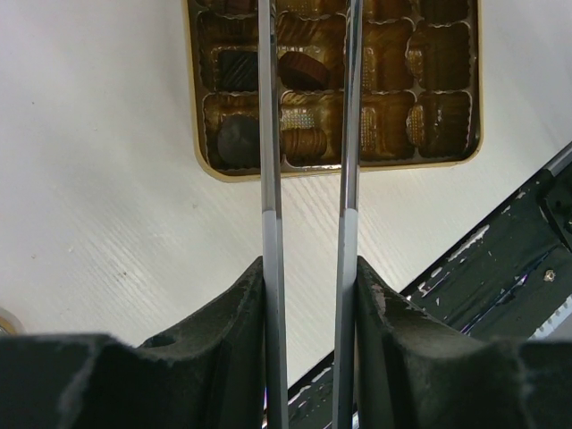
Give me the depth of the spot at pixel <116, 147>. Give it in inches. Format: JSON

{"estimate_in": 10.1}

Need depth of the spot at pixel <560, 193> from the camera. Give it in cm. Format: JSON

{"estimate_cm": 31.7}

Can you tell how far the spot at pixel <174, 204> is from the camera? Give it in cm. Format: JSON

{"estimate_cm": 26.6}

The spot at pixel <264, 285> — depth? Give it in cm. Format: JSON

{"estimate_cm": 12.1}

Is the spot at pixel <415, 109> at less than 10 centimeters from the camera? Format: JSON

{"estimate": false}

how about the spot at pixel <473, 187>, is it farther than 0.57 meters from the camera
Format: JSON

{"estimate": false}

